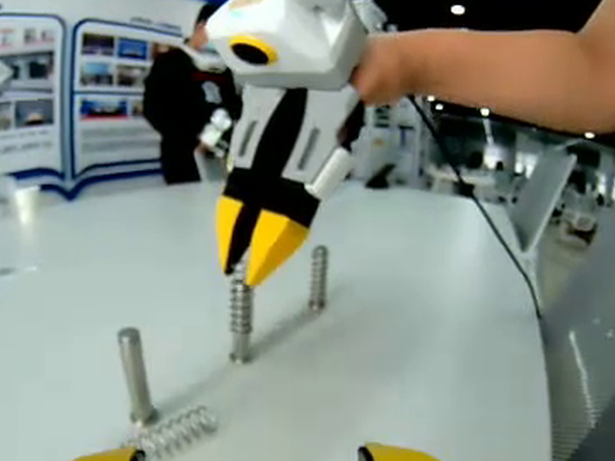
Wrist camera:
In camera coordinates, the surface at (5, 294) has a depth of 12 inches.
The vector from the surface at (5, 294) to the surface at (352, 432) has a length of 15 inches.
The camera depth at the surface at (205, 325) is 11 inches.
Of the surface at (487, 432) and the surface at (205, 99), the shallower in depth is the surface at (487, 432).
The depth of the surface at (340, 448) is 7 inches.
Of the surface at (352, 432) and the surface at (74, 43), the one in front from the camera's view is the surface at (352, 432).
